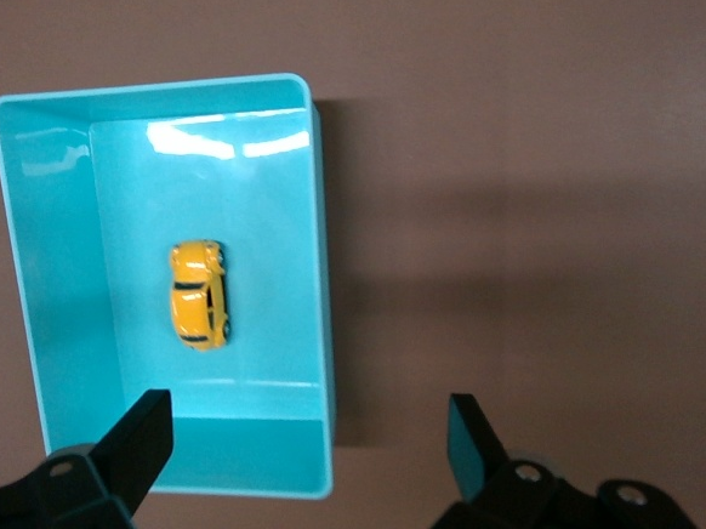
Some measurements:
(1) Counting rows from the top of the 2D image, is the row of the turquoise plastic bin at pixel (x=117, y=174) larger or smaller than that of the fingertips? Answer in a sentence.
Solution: The row number is smaller for the turquoise plastic bin at pixel (x=117, y=174).
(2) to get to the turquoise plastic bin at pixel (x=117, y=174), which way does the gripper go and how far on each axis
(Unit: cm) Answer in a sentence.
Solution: You'd move 20.3 cm to the left, 10.3 cm up and 29.0 cm forward.
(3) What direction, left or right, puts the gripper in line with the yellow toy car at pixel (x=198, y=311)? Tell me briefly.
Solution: Left.
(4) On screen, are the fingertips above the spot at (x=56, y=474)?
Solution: Yep.
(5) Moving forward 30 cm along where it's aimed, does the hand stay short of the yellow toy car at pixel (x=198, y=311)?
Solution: nope
